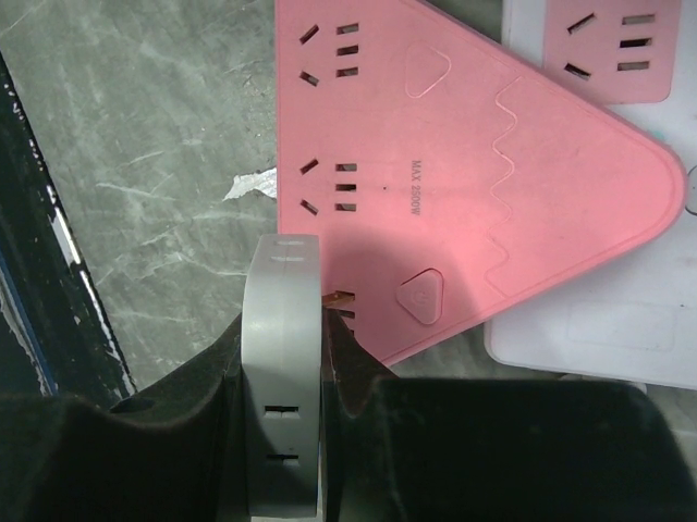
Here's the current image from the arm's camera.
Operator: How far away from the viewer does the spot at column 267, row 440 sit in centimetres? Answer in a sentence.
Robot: I'd say 10 cm.
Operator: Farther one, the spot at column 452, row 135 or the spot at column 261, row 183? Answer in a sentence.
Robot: The spot at column 261, row 183 is the farther one.
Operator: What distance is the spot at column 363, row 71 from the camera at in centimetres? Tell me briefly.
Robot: Close to 14 cm.
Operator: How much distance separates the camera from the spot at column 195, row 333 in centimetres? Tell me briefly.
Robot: 24 cm, roughly.
